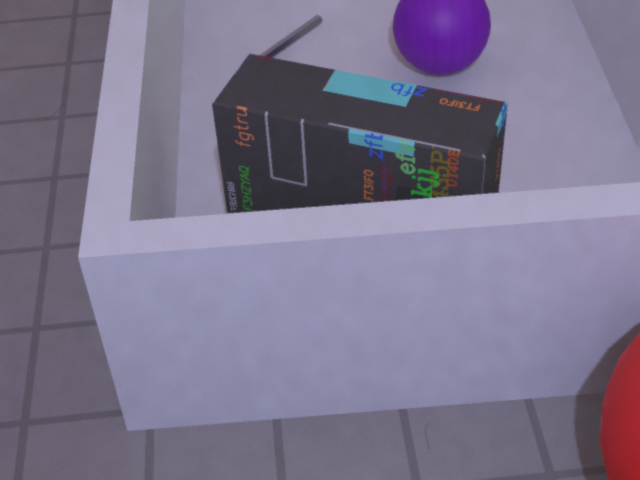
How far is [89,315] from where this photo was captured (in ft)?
1.171

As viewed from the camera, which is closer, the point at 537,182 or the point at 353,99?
the point at 353,99

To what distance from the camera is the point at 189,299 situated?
284mm

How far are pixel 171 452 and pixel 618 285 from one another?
0.455 ft

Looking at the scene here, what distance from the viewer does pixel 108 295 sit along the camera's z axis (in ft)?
0.920

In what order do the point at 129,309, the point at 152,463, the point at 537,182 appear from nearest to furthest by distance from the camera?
the point at 129,309 → the point at 152,463 → the point at 537,182

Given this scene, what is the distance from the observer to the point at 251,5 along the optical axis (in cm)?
48.6

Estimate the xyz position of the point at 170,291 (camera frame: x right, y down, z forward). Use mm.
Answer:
(-40, 14, 281)

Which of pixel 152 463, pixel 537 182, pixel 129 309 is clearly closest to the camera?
pixel 129 309

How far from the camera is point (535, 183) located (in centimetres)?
39.1

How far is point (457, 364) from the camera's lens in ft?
1.019

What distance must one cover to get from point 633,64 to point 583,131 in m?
0.031

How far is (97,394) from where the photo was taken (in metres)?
0.333

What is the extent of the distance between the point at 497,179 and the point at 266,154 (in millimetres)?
71

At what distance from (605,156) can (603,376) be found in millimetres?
111

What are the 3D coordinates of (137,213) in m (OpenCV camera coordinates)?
(-0.051, -0.007, 0.294)

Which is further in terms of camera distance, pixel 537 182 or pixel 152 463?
pixel 537 182

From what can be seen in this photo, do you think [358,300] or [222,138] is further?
[222,138]

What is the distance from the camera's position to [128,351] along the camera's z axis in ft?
0.973

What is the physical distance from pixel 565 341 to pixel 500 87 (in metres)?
0.157

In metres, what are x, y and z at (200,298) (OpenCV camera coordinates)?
(-0.032, 0.016, 0.284)

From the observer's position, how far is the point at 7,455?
318 mm

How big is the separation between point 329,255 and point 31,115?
21.1 centimetres
